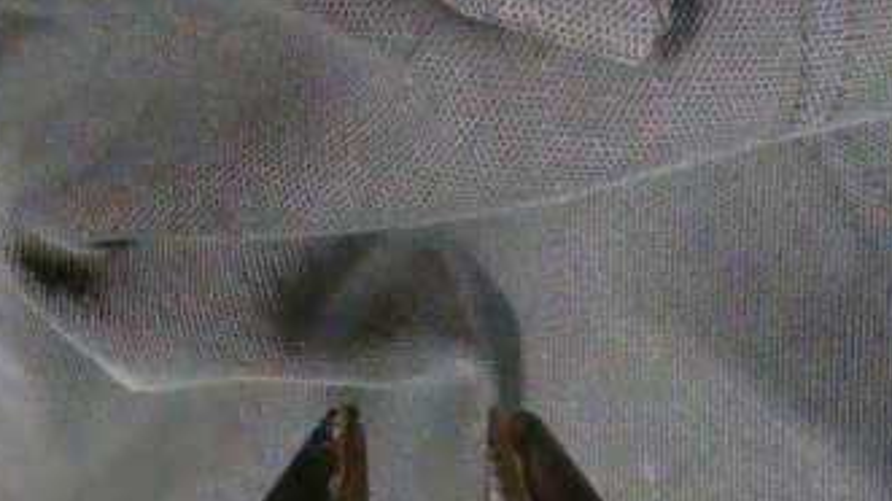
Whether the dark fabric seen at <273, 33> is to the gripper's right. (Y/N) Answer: N
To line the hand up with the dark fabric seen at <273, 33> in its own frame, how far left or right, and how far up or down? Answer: 2.6 cm left, 3.1 cm up
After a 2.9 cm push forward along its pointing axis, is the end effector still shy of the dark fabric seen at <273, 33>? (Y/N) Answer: Y
